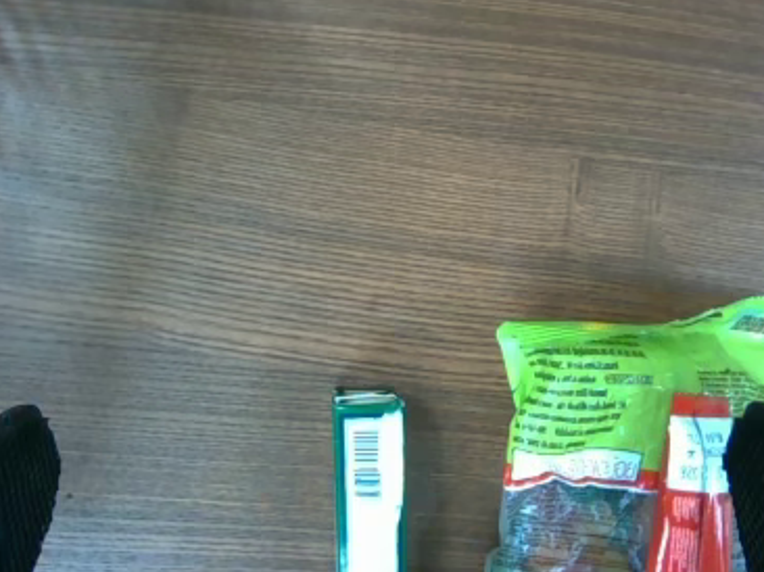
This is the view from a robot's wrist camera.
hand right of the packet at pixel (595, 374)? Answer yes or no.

no

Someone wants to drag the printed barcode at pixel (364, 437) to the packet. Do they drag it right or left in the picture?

right

